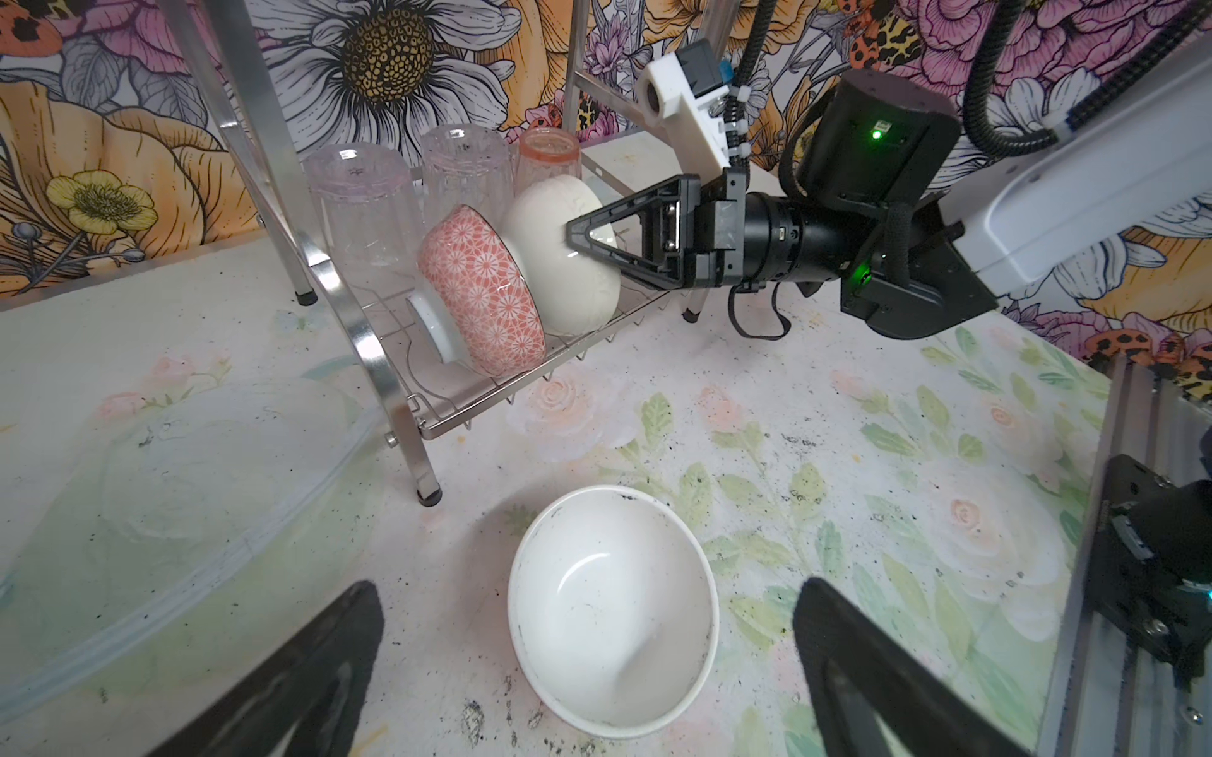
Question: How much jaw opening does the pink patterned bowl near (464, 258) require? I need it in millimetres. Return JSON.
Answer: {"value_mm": 48}

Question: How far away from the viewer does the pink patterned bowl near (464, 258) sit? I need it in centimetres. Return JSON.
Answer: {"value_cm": 25.0}

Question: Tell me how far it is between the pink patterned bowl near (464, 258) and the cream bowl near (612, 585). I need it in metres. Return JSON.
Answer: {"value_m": 0.221}

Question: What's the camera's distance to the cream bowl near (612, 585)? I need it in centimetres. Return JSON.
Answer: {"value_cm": 29.0}

